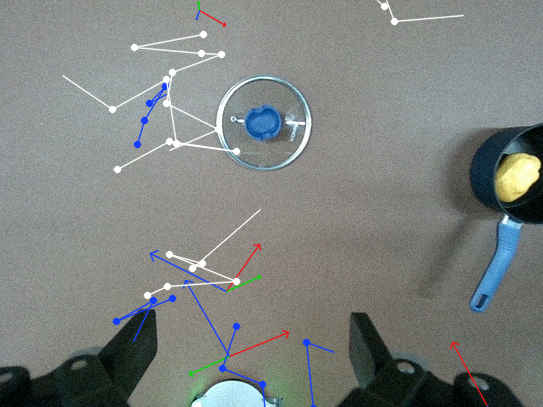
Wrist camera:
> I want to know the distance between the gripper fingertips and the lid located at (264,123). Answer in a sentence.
The lid located at (264,123) is 446 mm away.
